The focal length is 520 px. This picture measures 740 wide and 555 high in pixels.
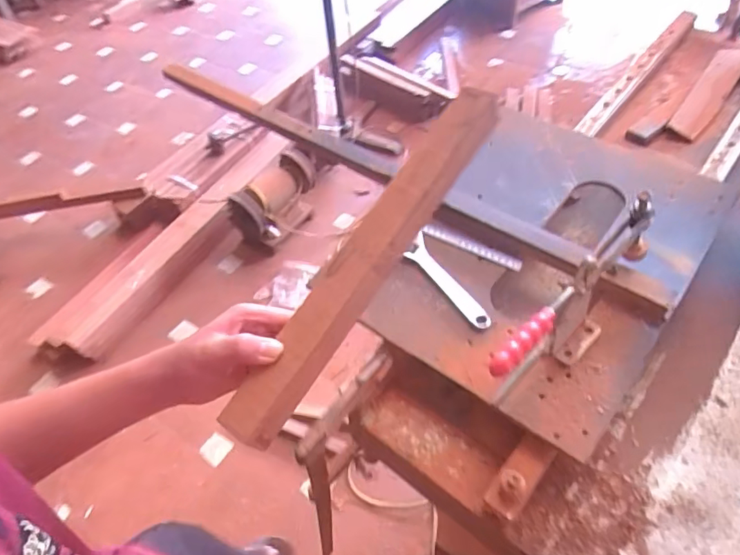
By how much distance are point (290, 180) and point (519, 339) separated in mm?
1483

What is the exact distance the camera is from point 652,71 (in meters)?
1.054

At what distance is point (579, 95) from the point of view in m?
2.475

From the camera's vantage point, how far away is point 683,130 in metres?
0.942

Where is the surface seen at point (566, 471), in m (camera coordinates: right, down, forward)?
(0.216, 0.214, 0.587)

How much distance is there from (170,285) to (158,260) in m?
0.102

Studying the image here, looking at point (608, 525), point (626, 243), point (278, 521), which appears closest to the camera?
point (608, 525)

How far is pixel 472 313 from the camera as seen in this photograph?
659 millimetres

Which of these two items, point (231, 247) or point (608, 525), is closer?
point (608, 525)

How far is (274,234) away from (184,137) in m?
0.902

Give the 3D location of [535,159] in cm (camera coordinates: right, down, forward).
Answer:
(26.2, -18.9, 84.5)

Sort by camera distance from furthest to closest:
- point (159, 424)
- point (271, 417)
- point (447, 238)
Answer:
point (159, 424) → point (447, 238) → point (271, 417)

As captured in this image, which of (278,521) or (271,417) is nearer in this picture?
(271,417)

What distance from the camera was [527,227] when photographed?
0.730 m

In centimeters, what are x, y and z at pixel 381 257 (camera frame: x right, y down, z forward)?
(0.7, -1.5, 39.7)

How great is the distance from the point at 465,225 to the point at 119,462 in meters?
1.240

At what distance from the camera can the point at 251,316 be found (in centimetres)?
41.1

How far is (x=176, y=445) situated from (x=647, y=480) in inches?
50.00

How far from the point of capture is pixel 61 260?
1980mm

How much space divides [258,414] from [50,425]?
0.575 ft

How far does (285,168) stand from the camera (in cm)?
189.6

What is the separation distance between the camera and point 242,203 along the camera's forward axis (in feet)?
5.736

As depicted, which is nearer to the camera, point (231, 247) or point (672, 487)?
point (672, 487)
